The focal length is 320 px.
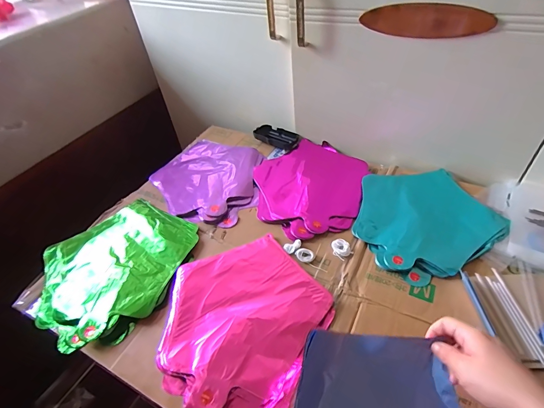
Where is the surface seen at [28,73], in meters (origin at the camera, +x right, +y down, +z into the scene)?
(-0.593, -0.319, 0.792)

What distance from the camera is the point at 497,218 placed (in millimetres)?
565

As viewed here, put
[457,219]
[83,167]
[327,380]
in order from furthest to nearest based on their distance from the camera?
[83,167] > [457,219] > [327,380]

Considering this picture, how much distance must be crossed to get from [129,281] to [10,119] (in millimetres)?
670

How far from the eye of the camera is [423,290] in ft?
1.587

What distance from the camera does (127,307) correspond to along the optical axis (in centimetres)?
49.9

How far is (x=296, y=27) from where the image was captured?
600mm

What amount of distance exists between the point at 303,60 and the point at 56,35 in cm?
61.5

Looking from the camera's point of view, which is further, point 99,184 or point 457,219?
point 99,184

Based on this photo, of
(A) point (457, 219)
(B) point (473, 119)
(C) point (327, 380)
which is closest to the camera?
(C) point (327, 380)

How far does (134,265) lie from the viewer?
556 millimetres

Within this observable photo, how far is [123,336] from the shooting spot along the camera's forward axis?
1.582ft

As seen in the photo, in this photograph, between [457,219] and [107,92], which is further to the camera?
[107,92]

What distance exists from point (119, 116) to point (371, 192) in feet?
2.716

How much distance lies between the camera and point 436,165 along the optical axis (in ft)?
2.264

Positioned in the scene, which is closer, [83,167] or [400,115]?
[400,115]

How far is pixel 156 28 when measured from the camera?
3.032ft

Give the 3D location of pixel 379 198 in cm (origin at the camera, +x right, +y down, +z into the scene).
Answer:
(20.3, -1.1, 61.3)

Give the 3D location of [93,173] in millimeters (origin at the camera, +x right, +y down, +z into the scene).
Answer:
(-575, -98, 1046)

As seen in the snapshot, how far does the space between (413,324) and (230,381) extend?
0.260 m

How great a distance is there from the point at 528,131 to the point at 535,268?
0.264m

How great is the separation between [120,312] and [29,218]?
2.235 ft

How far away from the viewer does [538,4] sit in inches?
38.75
